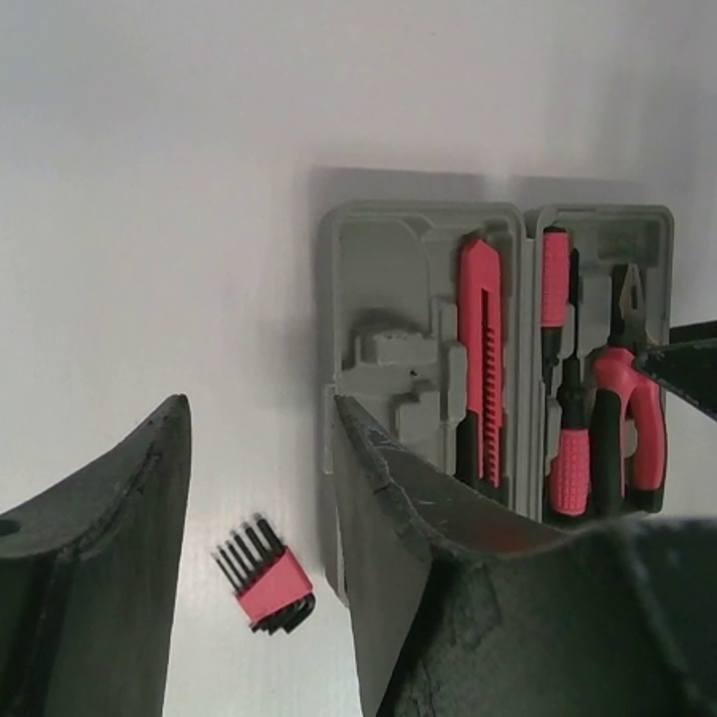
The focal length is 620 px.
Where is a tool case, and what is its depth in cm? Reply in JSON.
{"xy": [389, 255], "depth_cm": 31.7}
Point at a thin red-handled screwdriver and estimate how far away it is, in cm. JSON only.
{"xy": [571, 469], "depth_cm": 36.7}
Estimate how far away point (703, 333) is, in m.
0.386
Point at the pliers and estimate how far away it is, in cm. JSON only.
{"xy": [626, 394], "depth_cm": 37.2}
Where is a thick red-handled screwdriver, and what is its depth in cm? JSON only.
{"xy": [556, 238], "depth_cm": 34.2}
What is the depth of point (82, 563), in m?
0.062
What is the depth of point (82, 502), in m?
0.084
